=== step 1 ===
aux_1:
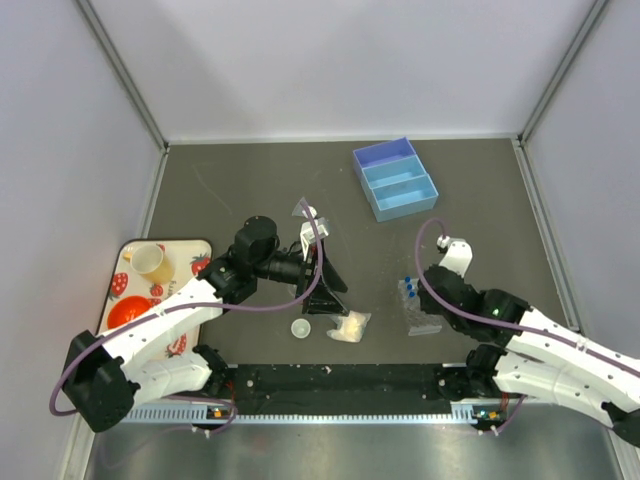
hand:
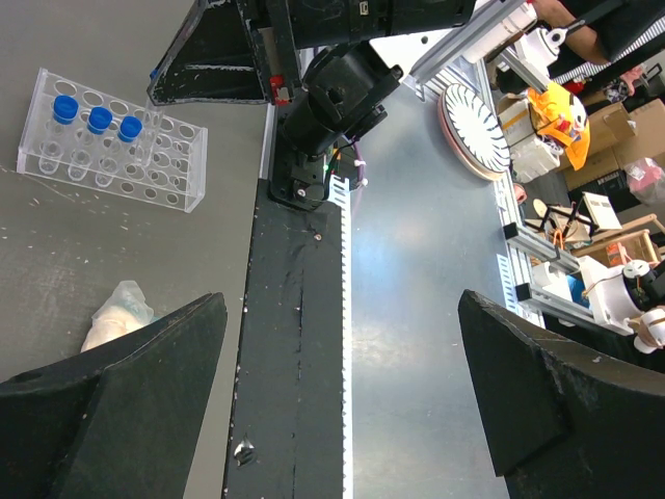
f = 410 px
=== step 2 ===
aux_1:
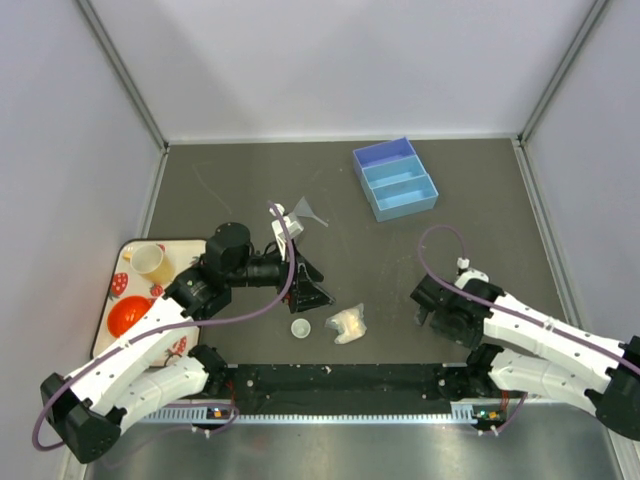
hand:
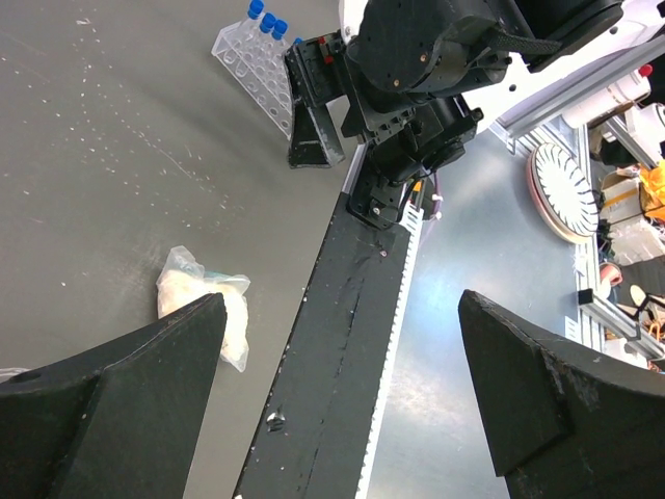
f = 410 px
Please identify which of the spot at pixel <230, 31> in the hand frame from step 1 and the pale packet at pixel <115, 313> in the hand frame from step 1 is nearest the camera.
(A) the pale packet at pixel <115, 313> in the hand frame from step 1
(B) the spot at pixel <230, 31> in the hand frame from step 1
(B)
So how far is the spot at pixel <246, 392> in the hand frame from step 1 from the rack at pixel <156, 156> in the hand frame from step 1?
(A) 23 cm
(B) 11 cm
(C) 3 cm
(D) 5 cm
(A)
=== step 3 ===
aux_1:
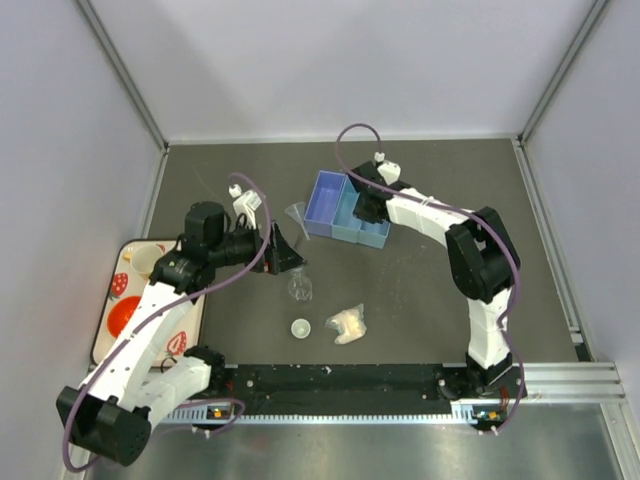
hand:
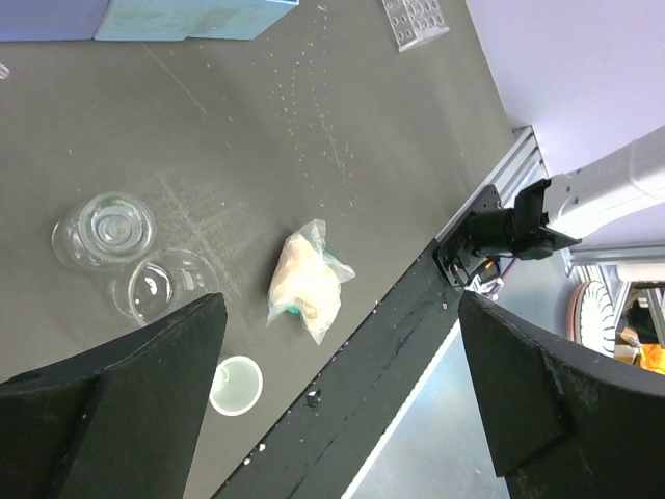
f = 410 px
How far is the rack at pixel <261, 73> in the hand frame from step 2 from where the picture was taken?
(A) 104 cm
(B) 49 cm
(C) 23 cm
(B)
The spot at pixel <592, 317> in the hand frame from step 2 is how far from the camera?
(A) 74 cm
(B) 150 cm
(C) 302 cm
(A)
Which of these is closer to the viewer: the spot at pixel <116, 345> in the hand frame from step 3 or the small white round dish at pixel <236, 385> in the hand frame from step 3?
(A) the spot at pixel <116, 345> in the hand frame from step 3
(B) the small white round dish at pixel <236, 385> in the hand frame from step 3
(A)
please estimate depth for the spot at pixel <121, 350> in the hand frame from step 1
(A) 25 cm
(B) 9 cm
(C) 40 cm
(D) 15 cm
(B)
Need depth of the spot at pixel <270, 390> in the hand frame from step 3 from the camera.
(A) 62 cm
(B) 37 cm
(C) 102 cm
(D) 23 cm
(B)
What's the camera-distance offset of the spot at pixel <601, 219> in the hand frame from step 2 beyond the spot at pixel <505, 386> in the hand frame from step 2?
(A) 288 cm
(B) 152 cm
(A)
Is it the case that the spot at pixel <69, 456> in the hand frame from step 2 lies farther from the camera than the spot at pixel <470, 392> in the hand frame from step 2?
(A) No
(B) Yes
(A)
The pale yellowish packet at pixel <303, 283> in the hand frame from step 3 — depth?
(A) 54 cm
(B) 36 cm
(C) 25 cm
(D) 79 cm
(B)
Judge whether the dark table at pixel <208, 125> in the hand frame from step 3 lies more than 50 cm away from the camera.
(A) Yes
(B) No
(B)
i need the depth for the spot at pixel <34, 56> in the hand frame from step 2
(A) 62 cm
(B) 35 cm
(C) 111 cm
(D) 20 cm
(B)
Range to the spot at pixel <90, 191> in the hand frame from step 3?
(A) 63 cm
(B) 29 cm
(B)
